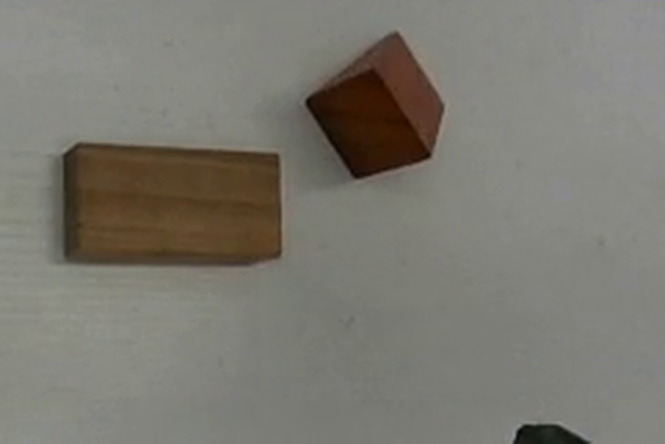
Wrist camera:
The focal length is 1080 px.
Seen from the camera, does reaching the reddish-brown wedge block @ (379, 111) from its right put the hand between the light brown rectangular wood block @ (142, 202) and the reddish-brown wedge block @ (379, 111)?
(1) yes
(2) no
(2)
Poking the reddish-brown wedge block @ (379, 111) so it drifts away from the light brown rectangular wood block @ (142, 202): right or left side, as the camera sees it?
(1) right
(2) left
(2)
